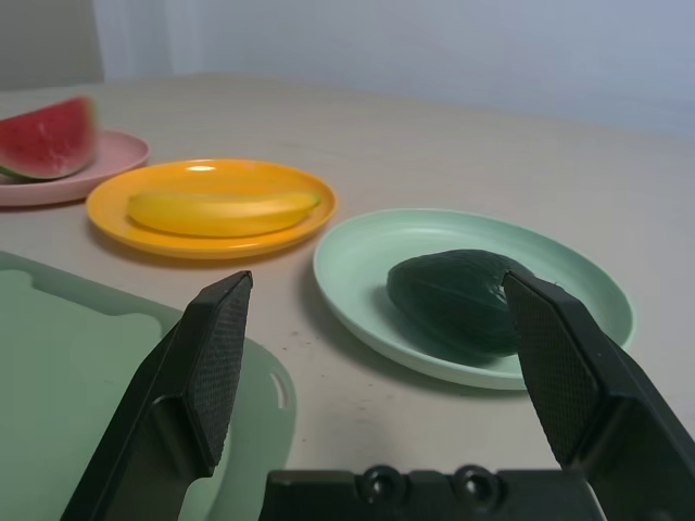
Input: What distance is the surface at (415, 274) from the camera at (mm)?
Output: 217 millimeters
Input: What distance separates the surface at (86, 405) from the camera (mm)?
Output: 180 millimeters
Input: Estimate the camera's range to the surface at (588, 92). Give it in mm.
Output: 754 millimeters
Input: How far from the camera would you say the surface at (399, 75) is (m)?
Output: 0.877 meters
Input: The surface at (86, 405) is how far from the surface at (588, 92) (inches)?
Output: 34.3 inches
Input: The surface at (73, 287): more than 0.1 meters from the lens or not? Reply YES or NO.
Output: YES
